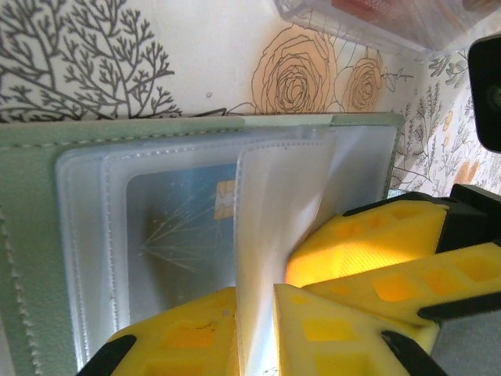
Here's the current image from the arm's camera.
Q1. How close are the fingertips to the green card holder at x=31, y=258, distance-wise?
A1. About 2.4 inches.

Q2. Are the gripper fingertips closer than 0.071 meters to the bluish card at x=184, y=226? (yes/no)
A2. Yes.

